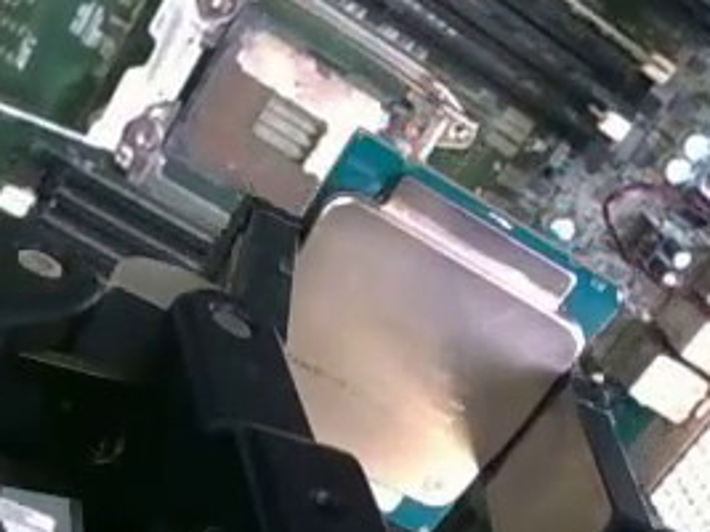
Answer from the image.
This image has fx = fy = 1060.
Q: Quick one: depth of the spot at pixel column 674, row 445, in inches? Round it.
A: 14 in
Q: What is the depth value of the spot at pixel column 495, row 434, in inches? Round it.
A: 6 in
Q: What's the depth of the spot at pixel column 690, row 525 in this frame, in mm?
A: 321 mm
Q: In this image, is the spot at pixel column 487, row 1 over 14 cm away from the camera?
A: Yes
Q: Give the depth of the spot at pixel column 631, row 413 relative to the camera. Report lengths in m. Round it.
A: 0.37 m
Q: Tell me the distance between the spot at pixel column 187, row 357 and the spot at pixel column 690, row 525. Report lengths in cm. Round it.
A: 26 cm
